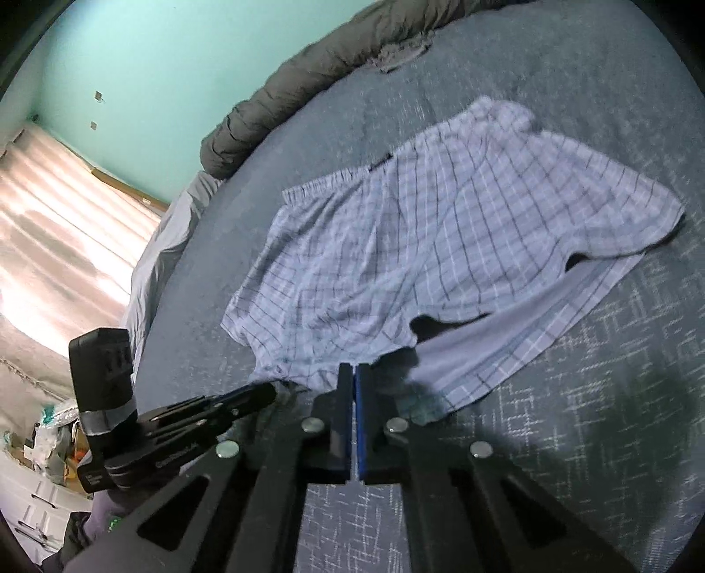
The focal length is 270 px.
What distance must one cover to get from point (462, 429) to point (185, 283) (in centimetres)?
80.5

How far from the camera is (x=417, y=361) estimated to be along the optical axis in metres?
0.14

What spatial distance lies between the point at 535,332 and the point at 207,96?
5.201 feet

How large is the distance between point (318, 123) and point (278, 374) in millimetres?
596

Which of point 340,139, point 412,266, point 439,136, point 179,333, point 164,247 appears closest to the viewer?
point 412,266

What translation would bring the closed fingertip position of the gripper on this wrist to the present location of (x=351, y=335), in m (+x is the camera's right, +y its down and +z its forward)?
(-0.002, -0.013, 0.057)

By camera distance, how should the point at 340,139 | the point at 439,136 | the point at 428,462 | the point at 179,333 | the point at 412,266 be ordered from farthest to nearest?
the point at 179,333
the point at 340,139
the point at 439,136
the point at 412,266
the point at 428,462

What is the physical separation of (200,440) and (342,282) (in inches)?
6.17

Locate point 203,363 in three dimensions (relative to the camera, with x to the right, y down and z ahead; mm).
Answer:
(-229, 95, 359)

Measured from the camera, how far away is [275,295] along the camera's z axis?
11.26 inches

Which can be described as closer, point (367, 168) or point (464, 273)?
point (464, 273)

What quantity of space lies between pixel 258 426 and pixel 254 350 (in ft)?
0.27

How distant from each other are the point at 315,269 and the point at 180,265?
0.93m

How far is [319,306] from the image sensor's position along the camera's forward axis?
0.22 m

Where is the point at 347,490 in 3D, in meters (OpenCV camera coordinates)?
(-0.004, 0.112, 0.132)

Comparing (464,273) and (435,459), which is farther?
(464,273)

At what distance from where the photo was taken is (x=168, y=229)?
1.15 m

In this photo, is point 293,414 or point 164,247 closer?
point 293,414

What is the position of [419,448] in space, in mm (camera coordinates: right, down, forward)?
(19, 43, 69)

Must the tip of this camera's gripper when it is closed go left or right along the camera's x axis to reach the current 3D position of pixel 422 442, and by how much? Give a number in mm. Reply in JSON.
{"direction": "right", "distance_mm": 19}

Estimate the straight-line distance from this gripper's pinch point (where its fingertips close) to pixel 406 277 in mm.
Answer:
78

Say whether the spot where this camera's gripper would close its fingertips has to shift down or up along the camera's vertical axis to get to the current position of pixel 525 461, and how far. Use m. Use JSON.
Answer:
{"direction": "down", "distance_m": 0.033}

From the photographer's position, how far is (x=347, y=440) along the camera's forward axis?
79mm

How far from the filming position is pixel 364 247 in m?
0.22

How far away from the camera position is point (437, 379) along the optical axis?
0.438 feet

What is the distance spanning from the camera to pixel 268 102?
2.486ft

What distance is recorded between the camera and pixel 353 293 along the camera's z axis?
0.669 feet
